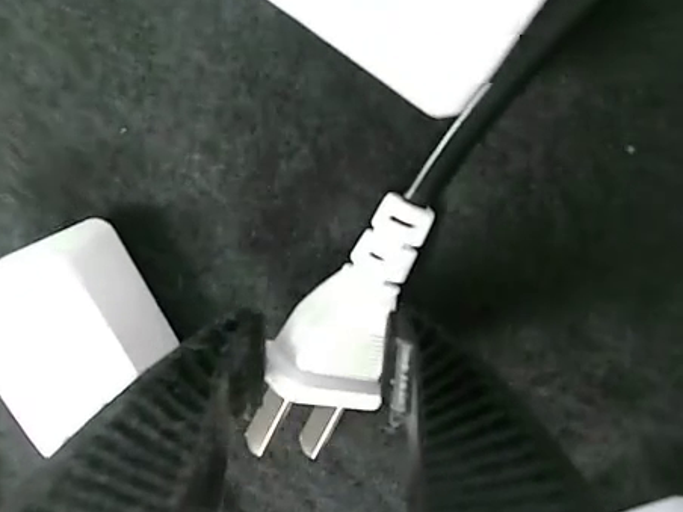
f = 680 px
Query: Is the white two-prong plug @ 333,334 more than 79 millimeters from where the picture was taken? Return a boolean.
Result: True
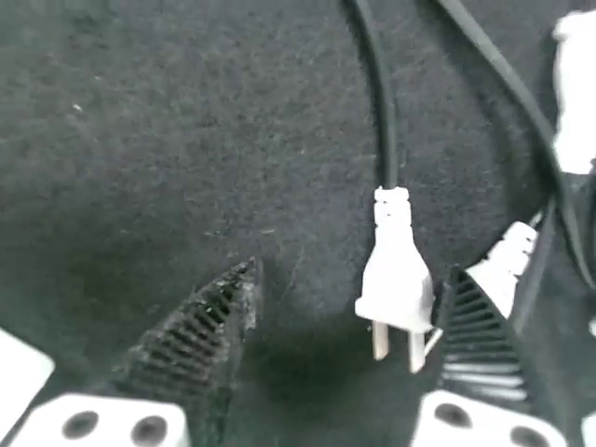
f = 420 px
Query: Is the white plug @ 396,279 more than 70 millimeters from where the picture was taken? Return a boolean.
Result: True
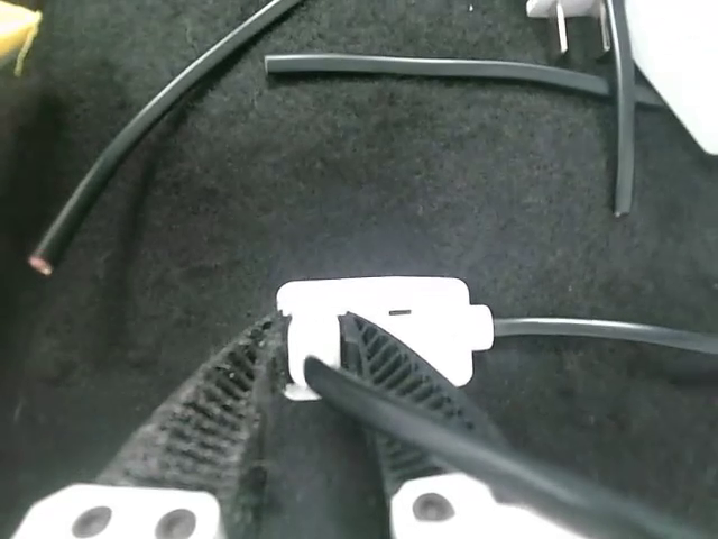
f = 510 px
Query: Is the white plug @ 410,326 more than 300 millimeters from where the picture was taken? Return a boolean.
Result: False
